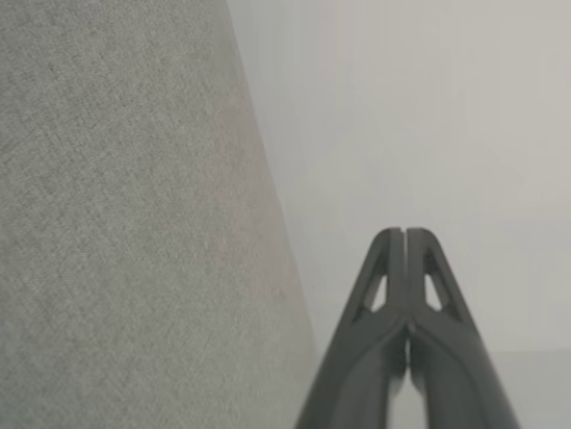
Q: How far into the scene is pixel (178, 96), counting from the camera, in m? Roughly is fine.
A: 0.27
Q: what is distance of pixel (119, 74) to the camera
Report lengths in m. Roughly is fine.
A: 0.23
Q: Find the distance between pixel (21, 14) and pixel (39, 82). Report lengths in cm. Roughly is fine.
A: 2
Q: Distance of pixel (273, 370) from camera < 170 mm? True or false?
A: false
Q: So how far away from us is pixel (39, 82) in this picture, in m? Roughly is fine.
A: 0.19
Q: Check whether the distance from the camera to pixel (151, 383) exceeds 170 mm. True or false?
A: true
